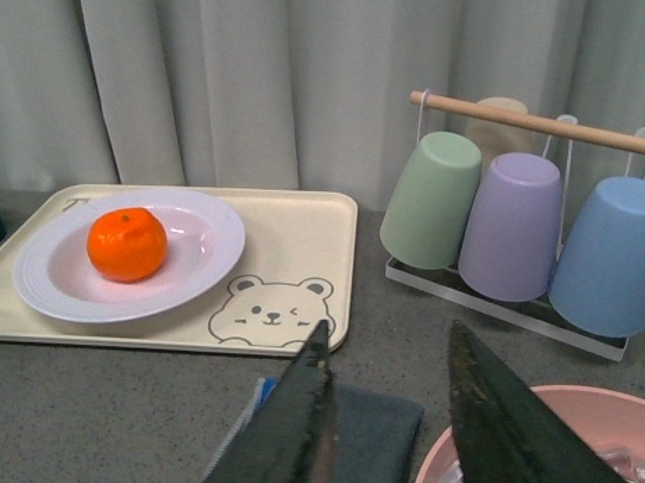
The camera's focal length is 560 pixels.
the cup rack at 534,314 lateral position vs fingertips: 17.5 cm to the right
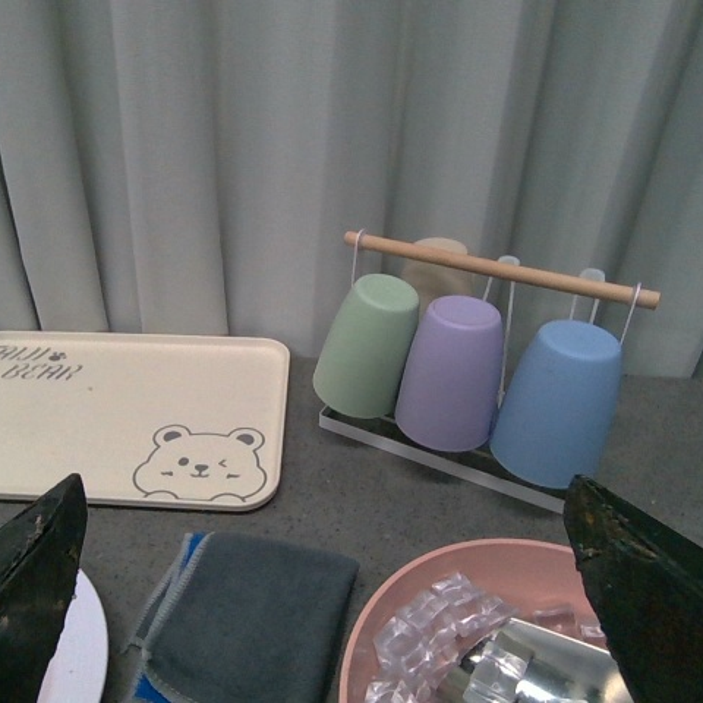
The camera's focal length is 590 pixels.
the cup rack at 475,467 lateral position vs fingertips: 16.9 cm to the right
